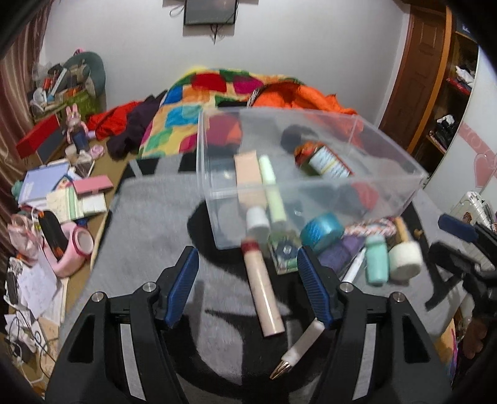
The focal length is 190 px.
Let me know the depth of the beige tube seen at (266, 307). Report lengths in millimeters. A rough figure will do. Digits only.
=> 117
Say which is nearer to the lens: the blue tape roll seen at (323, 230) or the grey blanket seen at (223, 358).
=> grey blanket
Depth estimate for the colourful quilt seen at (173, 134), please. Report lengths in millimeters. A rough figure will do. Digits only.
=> 499
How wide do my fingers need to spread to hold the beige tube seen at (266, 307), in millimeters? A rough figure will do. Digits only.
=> 16
